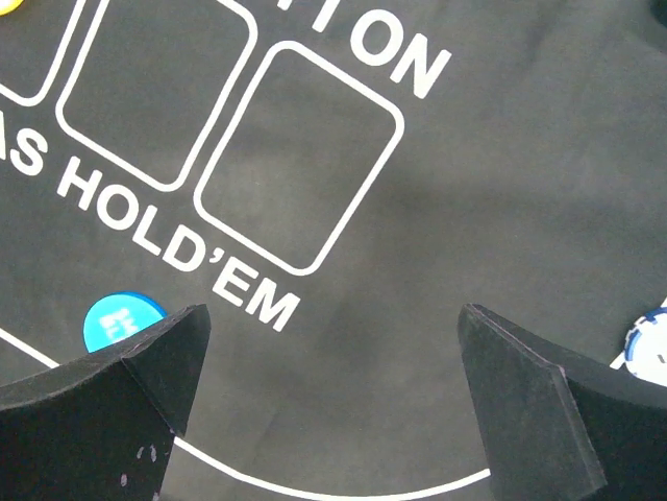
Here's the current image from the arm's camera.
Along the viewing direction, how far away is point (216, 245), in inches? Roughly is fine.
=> I'd say 9 in.
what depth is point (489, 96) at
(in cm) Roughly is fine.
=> Point (489, 96) sits about 20 cm away.
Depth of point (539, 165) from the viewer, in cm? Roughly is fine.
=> It's about 20 cm away.
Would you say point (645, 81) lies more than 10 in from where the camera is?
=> no
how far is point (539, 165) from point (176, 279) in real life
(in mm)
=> approx 186 mm
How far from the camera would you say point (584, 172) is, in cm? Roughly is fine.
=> I'd say 20 cm.
